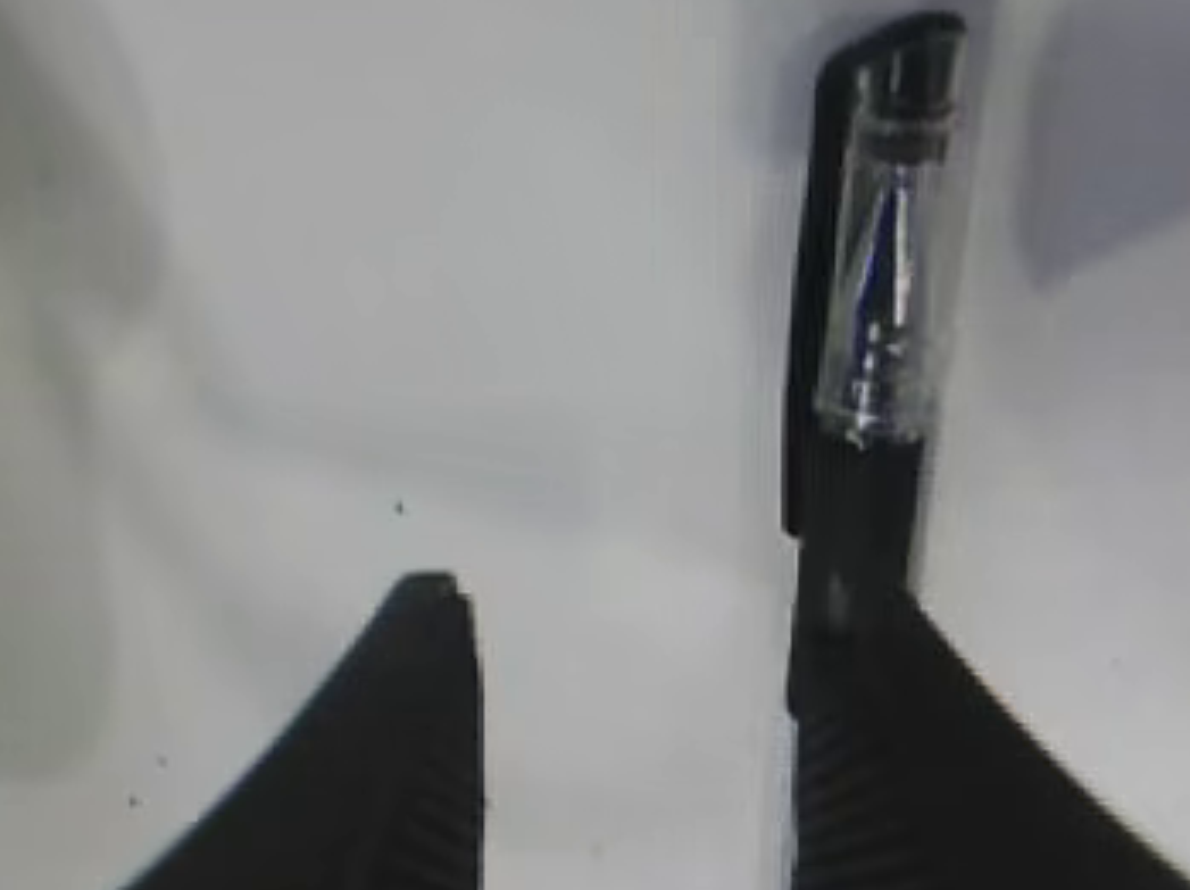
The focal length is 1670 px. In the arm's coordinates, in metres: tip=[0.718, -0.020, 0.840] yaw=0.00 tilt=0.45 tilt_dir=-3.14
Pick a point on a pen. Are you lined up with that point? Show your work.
Pen: pixel (871, 281)
Spot straight below the gripper: (796, 386)
Error right in the picture ~ 0.006 m
Error up in the picture ~ 0.011 m
Picture right, in the arm's axes = (cos(yaw), sin(yaw)) = (cos(0.00), sin(0.00)) = (1.000, 0.000)
Picture up, in the arm's axes = (-sin(yaw), cos(yaw)) = (0.000, 1.000)
Move = error right * picture right + error up * picture up = 0.006 * (1.000, 0.000) + 0.011 * (0.000, 1.000) = (0.006, 0.011) m
Target = tip + move = (0.718, -0.020) + (0.006, 0.011) = (0.724, -0.009) m
Distance to move = sqrt(0.006**2 + 0.011**2) = 0.013 m
Lined up (within 0.02 m)? 0.013 < 0.02, so yes
